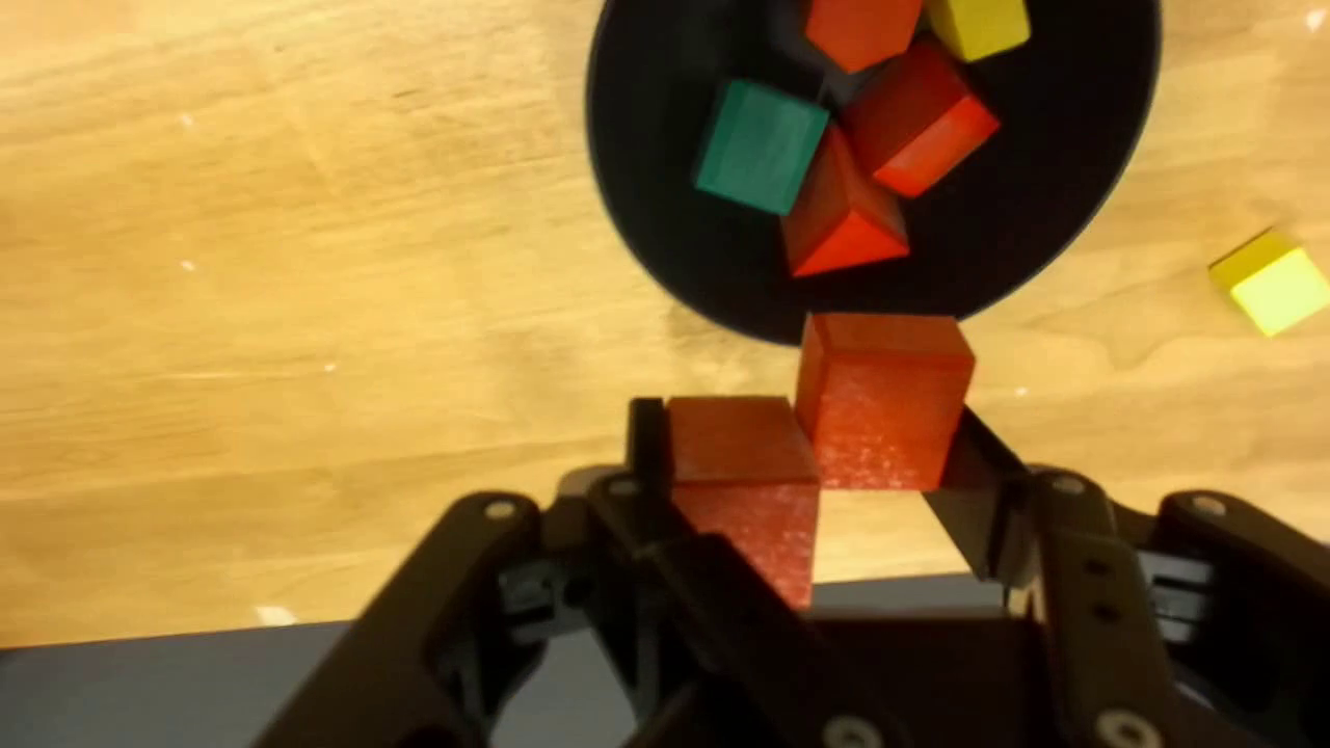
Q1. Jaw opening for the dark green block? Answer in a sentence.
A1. In reality, the dark green block is 3.8 cm wide.

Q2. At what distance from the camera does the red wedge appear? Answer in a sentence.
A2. In this image, the depth of the red wedge is roughly 26.7 cm.

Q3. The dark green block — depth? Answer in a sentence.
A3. From the look of it, the dark green block is 27.2 cm from the camera.

